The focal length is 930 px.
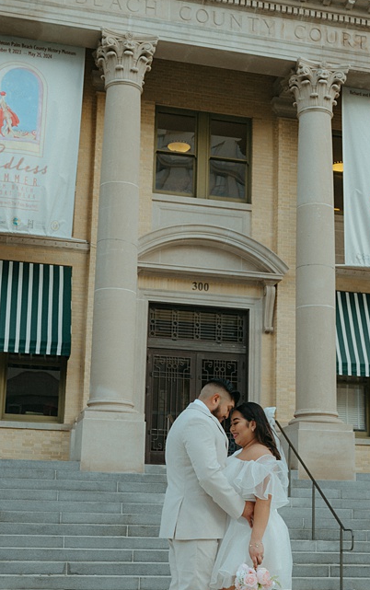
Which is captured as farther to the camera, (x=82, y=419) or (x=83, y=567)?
(x=82, y=419)

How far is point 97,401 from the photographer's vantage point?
17.5 meters

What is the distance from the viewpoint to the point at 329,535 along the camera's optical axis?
1449 cm

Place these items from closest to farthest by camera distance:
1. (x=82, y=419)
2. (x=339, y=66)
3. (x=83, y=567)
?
(x=83, y=567) → (x=82, y=419) → (x=339, y=66)

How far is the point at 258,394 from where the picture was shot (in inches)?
821

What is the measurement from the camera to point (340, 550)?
41.1 feet

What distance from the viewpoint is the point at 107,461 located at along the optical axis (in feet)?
55.7

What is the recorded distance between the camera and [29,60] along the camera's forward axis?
19935mm

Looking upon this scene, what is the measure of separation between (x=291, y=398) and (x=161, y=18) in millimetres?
8599

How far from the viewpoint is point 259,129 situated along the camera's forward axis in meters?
22.7

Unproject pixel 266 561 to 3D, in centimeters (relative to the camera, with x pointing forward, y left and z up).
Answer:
(572, -51, -167)

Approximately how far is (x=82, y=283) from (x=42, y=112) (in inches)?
146

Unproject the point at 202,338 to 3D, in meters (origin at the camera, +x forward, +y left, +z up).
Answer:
(21.27, -0.41, -0.99)

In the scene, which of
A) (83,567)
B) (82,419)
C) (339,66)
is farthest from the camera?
(339,66)

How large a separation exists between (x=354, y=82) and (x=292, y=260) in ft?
13.7

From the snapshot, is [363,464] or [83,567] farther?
[363,464]

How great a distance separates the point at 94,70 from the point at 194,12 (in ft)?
8.90

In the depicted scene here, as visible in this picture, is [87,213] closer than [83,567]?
No

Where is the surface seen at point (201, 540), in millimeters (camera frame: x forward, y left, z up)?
(5452, -93, -1457)

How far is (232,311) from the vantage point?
2147 cm

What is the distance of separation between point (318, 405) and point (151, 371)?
13.7 ft

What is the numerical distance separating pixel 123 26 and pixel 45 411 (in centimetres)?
821

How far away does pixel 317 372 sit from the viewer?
1849cm
